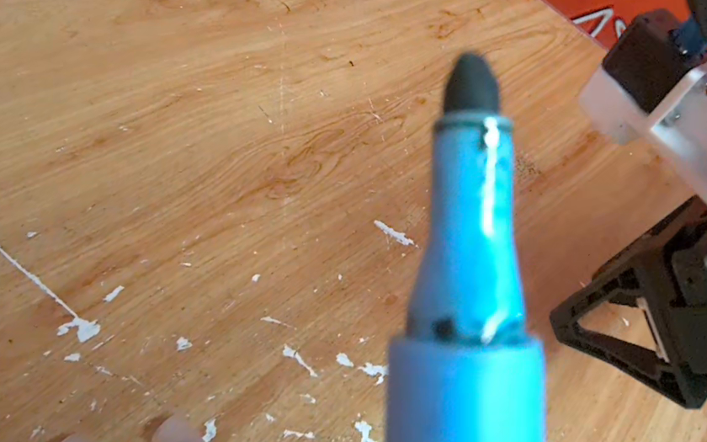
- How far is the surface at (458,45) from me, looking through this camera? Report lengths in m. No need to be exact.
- Approximately 0.52 metres
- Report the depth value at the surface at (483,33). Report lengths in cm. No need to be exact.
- Approximately 54 centimetres
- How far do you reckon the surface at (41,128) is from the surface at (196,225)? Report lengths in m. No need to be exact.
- Approximately 0.11 metres
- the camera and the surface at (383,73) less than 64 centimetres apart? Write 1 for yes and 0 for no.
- 1
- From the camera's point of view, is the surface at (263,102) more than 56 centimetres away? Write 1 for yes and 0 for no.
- 0
